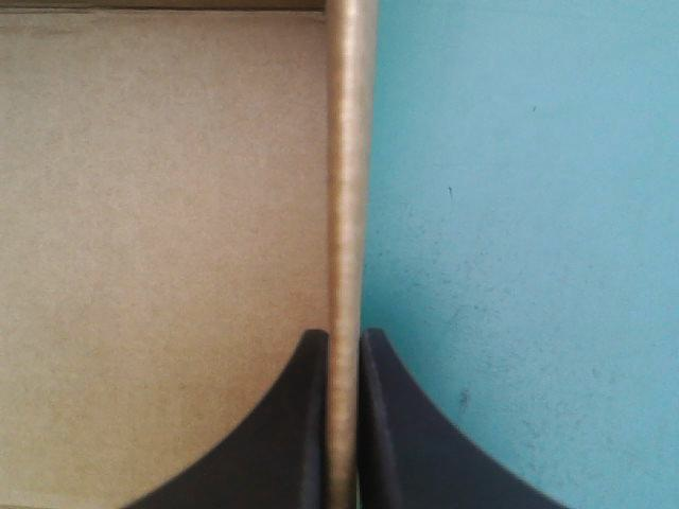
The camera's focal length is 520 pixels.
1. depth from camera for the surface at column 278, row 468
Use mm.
68
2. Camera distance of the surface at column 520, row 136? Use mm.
390
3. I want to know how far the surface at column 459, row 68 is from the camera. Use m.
0.418
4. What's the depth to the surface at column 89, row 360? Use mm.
174
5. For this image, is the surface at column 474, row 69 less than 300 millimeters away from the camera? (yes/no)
No
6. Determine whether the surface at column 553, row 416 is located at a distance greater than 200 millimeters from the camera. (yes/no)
Yes
